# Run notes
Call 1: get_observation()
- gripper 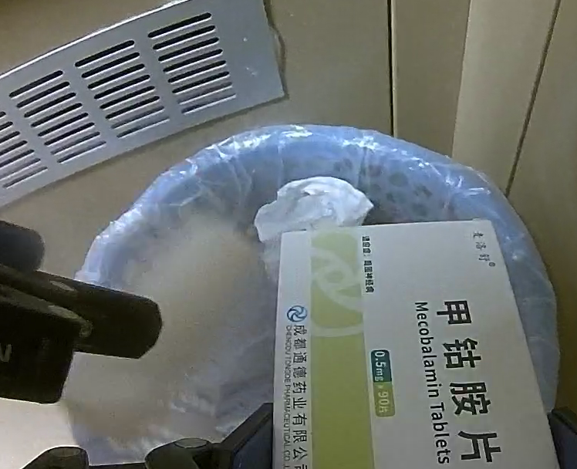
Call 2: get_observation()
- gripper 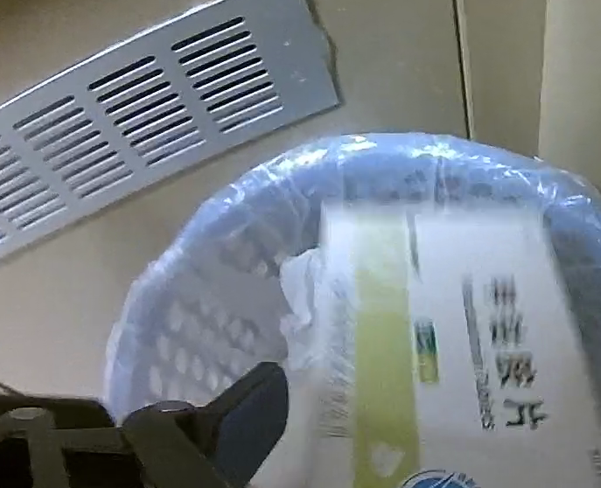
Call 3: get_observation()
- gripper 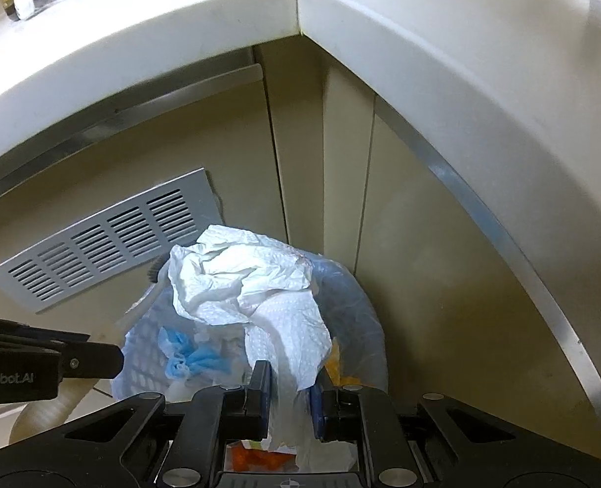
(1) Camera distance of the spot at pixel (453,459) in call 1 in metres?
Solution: 0.112 m
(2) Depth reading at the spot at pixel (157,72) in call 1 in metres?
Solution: 0.268 m
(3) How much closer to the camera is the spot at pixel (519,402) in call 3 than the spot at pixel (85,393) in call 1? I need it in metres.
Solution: 0.124 m
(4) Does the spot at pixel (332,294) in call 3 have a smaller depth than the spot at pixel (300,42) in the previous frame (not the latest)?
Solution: no
